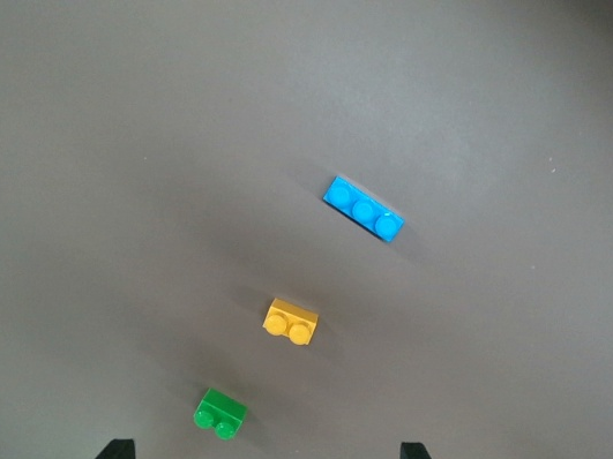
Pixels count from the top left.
[INFO] the block near (344, 196) grip opening: 3.2 cm.
[INFO] the green two-stud brick grip opening: 4.4 cm.
[INFO] the block near (344, 196) estimated length: 9.2 cm.
[INFO] depth reading for the green two-stud brick: 60.3 cm.
[INFO] the block near (344, 196) range from camera: 50.7 cm.
[INFO] the block near (344, 196) distance from the green two-stud brick near (218, 412): 33.0 cm.
